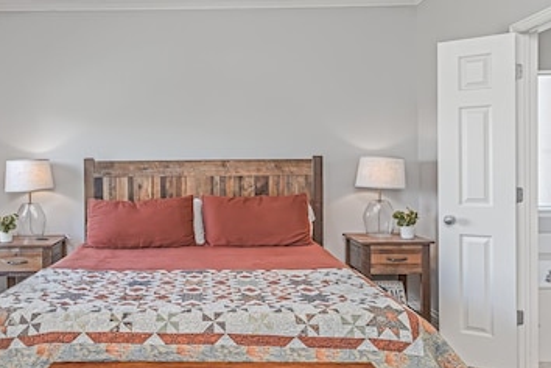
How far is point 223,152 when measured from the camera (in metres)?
4.47

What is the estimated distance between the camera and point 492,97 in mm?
3468

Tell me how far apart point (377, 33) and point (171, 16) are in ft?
5.63

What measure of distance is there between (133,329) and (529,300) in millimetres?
2482

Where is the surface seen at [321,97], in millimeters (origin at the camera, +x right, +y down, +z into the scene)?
(367, -723, 4561)

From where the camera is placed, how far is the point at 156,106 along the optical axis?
440 centimetres

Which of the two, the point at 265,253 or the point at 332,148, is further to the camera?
the point at 332,148

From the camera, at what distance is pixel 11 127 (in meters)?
4.27

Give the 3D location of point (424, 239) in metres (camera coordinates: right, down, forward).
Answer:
(1.09, 0.41, 4.19)

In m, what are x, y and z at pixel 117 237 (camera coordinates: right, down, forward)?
(-1.11, 0.38, 3.63)

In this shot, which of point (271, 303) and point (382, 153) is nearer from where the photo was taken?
point (271, 303)

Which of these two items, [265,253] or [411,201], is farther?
[411,201]

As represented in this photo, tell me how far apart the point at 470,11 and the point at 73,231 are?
11.3ft

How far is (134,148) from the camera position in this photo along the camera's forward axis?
4387 millimetres

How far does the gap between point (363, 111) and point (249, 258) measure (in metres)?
1.86

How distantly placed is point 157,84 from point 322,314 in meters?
2.78

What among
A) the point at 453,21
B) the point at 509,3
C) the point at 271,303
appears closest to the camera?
the point at 271,303

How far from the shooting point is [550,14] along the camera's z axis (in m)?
3.08

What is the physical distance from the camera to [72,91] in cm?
431

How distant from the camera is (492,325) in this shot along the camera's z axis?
11.5 feet

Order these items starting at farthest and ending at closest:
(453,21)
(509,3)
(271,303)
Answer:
(453,21)
(509,3)
(271,303)

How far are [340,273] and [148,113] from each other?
2302 millimetres

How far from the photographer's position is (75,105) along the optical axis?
4322mm
